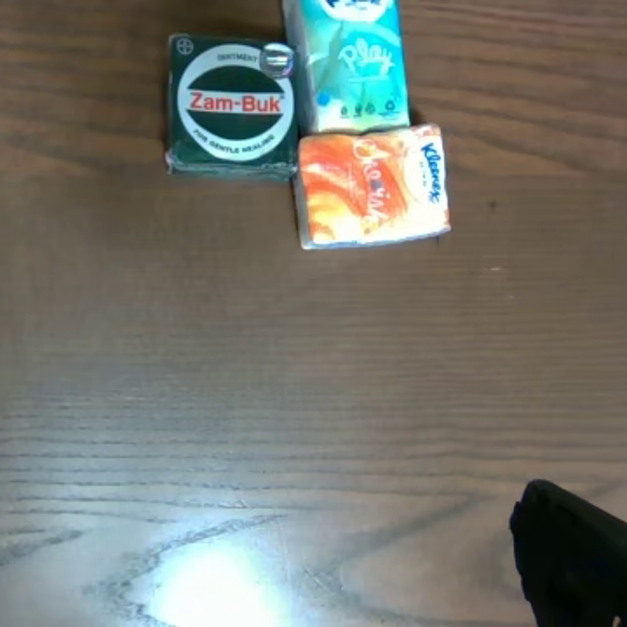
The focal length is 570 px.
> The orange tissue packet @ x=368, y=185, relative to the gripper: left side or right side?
right
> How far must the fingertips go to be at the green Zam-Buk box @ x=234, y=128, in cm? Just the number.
21.4
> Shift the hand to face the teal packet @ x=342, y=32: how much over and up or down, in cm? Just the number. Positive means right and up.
5.0, 7.5
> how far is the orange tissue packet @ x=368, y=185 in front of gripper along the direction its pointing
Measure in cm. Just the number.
20.2
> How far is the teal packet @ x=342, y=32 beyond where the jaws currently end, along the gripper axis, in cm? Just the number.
22.8
